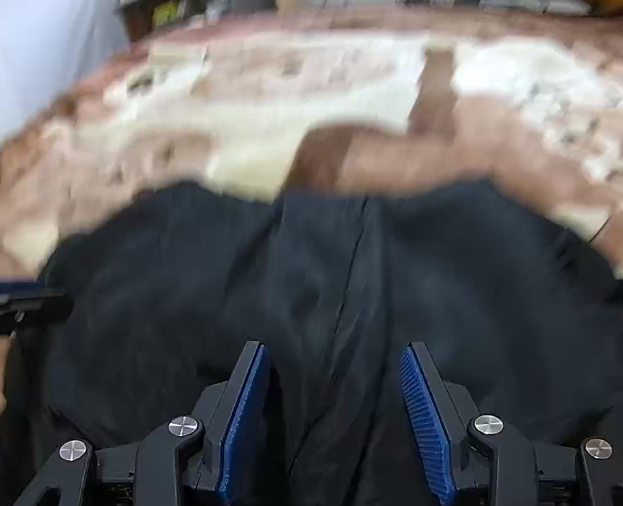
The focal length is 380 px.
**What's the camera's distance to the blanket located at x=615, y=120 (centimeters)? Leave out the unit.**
36.1

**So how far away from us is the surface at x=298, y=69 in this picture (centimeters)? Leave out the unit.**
62.6

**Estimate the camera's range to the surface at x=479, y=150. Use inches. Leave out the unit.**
14.2

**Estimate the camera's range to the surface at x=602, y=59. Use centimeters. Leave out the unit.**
49.8

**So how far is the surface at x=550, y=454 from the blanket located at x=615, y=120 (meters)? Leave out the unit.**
0.501

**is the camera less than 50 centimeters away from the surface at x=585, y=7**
No

